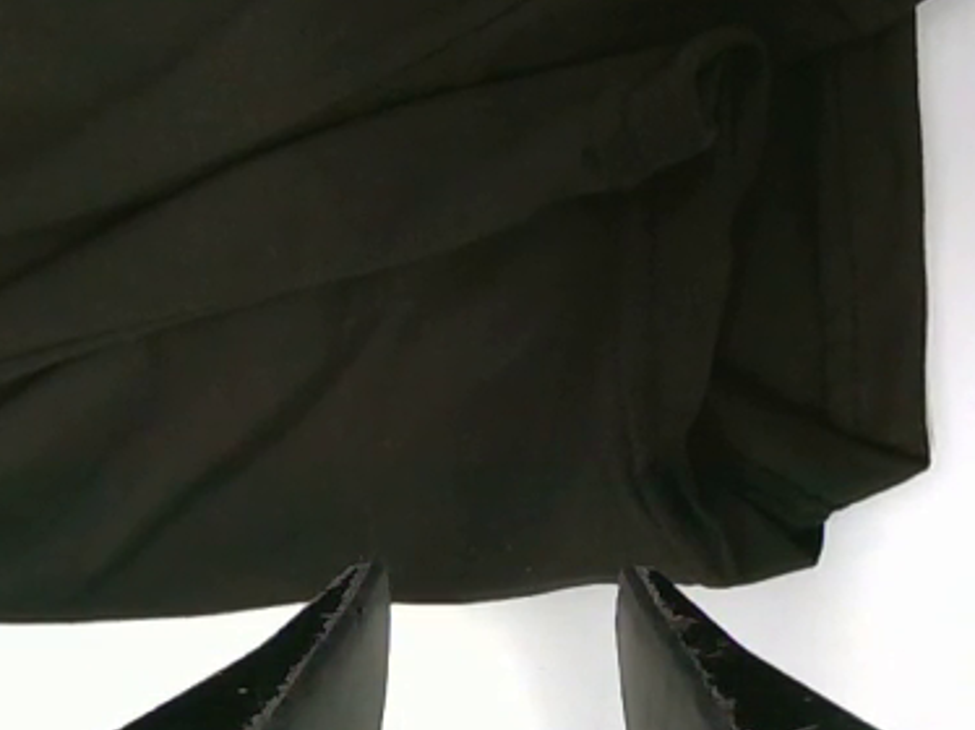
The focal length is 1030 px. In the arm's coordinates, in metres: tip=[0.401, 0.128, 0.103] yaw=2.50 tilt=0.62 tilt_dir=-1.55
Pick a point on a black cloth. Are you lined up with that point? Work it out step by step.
Black cloth: pixel (181, 225)
Going straight down, the gripper lands at: (613, 443)
Offset right in the picture: about -0.113 m
Offset up in the picture: about 0.031 m
Picture right, in the arm's axes = (cos(yaw), sin(yaw)) = (cos(2.50), sin(2.50)) = (-0.801, 0.598)
Picture up, in the arm's axes = (-sin(yaw), cos(yaw)) = (-0.598, -0.801)
Move = offset right * picture right + offset up * picture up = -0.113 * (-0.801, 0.598) + 0.031 * (-0.598, -0.801) = (0.072, -0.092) m
Goal = tip + move = (0.401, 0.128) + (0.072, -0.092) = (0.473, 0.036) m
Distance to move = sqrt(0.072^2 + (-0.092)^2) = 0.117 m
Lined up (within 0.02 m)? 0.117 >= 0.02, so no
